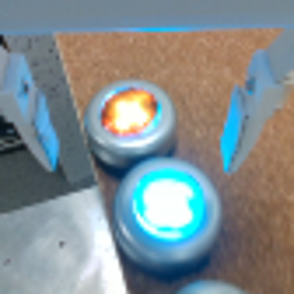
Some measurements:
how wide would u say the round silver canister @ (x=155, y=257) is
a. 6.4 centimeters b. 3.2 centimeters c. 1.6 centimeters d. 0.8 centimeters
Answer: a.
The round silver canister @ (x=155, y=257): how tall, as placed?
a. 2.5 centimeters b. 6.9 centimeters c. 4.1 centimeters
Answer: c.
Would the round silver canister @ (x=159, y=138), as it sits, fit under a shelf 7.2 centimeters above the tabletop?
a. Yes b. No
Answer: a.
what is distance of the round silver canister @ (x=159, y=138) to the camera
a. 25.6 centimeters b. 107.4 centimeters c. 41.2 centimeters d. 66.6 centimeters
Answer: a.
